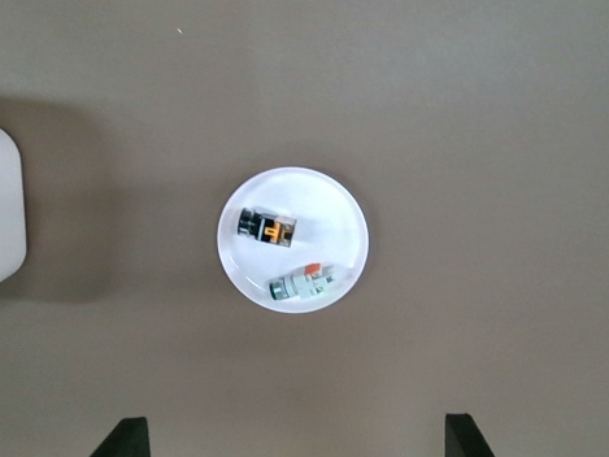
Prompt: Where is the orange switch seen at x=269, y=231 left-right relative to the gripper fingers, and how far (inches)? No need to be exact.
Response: I'd say 2 in left.

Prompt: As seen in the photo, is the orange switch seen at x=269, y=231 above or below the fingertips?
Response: In the photo, the orange switch seen at x=269, y=231 is above the fingertips.

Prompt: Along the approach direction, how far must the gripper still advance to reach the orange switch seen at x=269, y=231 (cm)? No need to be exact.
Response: About 43 cm along the axis.

